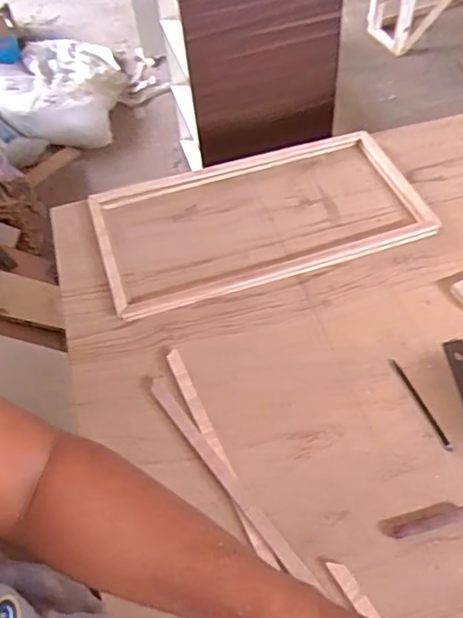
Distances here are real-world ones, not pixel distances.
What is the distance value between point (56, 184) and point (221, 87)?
2.627 ft

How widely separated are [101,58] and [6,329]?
56.71 inches

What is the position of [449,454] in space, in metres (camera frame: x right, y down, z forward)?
(0.320, 0.214, 0.833)

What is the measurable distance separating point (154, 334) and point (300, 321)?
254 mm

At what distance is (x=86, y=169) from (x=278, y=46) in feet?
3.113

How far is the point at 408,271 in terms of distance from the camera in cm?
103.6

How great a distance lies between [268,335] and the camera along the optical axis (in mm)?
985

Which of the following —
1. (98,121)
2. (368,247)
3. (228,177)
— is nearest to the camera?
(368,247)

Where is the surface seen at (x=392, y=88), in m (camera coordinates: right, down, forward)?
(0.710, -0.971, 2.498)

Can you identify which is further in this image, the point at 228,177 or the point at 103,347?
the point at 228,177

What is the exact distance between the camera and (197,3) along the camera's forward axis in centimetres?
152.0

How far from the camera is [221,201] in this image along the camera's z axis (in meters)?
1.170

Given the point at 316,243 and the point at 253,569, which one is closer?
the point at 253,569

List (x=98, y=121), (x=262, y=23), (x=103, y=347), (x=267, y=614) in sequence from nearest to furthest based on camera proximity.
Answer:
(x=267, y=614) → (x=103, y=347) → (x=262, y=23) → (x=98, y=121)

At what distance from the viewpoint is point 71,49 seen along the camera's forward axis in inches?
94.07

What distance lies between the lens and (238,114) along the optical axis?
1.770m

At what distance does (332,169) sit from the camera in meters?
1.207

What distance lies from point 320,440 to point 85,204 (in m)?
0.664

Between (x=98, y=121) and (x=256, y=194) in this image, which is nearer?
(x=256, y=194)

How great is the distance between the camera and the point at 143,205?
1168 mm

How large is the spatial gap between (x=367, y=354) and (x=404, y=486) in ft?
0.729

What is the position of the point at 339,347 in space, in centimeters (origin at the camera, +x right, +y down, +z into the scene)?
(18.2, 6.4, 96.3)

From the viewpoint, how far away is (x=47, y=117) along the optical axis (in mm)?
2186
